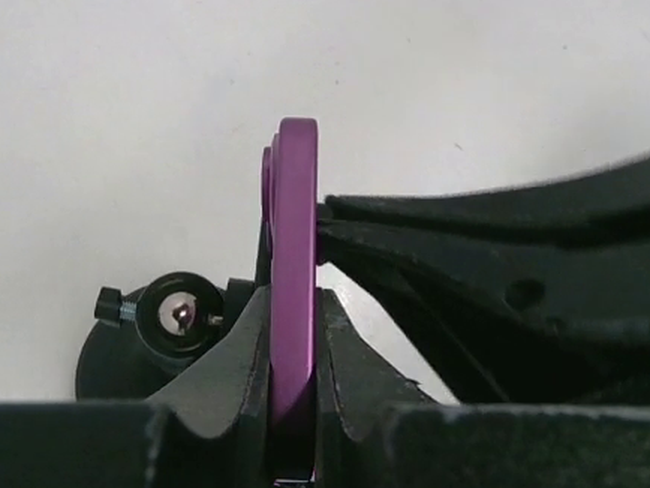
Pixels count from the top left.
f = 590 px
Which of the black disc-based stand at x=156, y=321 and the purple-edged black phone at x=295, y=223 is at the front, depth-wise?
The purple-edged black phone
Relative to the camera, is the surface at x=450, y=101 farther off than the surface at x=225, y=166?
Yes
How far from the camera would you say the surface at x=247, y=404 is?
~7.8 centimeters
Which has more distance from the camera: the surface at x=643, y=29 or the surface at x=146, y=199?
The surface at x=643, y=29
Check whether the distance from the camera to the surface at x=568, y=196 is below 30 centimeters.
Yes
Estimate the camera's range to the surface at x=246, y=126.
~38.3 centimeters
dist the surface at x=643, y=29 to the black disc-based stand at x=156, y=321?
~47.6 centimeters
